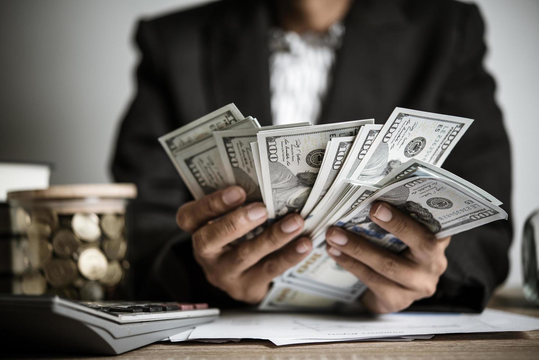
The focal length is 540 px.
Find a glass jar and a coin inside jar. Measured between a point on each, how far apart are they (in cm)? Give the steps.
Glass jar: at (70, 240), depth ≈ 39.8 cm
Coin inside jar: at (61, 272), depth ≈ 39.9 cm
Gap in the image plane ≈ 2.5 cm
Depth gap = 39.9 - 39.8 = 0.1 cm
Distance = √(gap in the image plane² + depth gap²) = √(2.5² + 0.1²) = 2.5 cm
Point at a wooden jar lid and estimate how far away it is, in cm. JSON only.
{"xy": [77, 191], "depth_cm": 39.3}
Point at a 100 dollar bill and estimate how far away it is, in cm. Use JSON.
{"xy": [424, 209], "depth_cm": 31.8}
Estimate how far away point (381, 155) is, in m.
0.328
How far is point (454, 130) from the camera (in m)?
0.325
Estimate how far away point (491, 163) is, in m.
0.505
